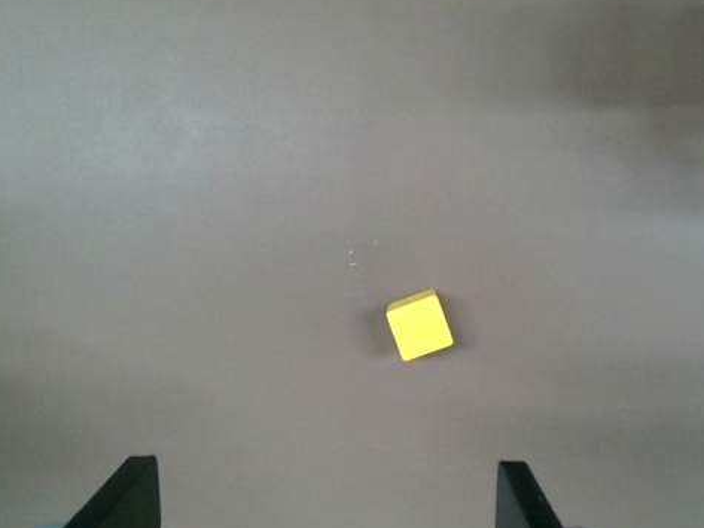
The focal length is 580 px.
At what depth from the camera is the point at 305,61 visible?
1.869 feet

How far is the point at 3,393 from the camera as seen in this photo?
63.5cm

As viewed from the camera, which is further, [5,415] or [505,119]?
[5,415]

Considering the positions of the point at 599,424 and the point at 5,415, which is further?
the point at 5,415

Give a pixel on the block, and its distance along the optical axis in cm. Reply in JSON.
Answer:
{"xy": [421, 327], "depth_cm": 53.2}

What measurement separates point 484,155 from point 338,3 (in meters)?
0.206

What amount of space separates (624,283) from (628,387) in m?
0.105

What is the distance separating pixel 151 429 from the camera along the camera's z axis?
0.620 m

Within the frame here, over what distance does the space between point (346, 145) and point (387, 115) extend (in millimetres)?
50

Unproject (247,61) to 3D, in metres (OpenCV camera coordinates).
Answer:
(-0.103, -0.201, 0.576)

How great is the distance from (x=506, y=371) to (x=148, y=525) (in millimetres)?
475

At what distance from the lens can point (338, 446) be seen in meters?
0.599

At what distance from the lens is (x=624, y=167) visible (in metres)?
0.544

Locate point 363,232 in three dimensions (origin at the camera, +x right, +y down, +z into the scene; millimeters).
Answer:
(12, -31, 578)

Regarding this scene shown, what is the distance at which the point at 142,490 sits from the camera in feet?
0.464

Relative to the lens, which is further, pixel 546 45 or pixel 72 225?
pixel 72 225

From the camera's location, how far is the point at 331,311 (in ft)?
1.930

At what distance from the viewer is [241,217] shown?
590 millimetres
